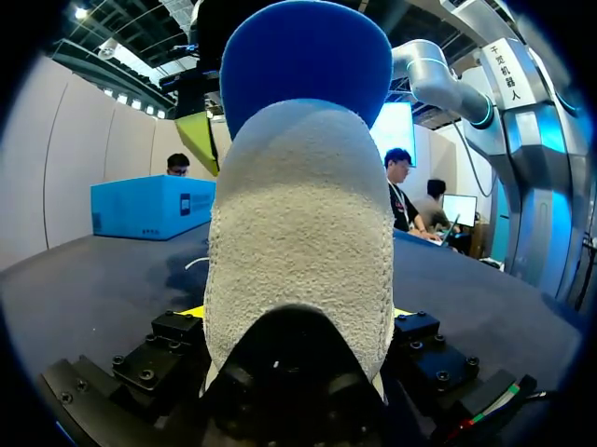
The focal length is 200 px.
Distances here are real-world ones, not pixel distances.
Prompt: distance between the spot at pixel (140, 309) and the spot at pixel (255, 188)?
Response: 0.167 m.

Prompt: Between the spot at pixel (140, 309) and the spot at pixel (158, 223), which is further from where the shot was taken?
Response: The spot at pixel (158, 223).

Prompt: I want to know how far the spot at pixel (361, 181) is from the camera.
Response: 0.063 m.

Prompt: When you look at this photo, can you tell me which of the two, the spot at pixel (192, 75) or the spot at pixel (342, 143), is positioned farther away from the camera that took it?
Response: The spot at pixel (192, 75).

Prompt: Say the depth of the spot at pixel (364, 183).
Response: 0.063 m.

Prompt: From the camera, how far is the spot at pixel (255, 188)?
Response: 0.062 m.

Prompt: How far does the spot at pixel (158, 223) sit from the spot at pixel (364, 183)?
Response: 0.426 m.

